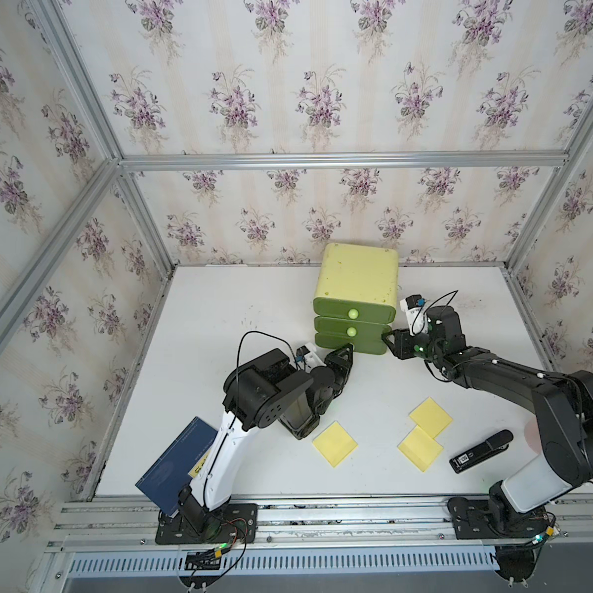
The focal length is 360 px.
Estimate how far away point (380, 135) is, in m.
0.95
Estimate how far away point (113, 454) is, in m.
0.84
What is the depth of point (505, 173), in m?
1.04
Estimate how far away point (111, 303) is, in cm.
96.7
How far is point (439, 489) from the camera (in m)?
0.79
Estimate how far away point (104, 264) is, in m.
0.94
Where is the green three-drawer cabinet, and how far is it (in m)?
(357, 286), 0.883 m
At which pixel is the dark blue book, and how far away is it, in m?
(165, 481), 0.789 m
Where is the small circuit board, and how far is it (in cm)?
(202, 558), 72.1 cm
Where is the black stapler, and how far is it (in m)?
(493, 445), 0.803 m
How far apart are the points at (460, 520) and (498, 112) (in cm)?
95.2
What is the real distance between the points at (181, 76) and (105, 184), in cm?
30.9
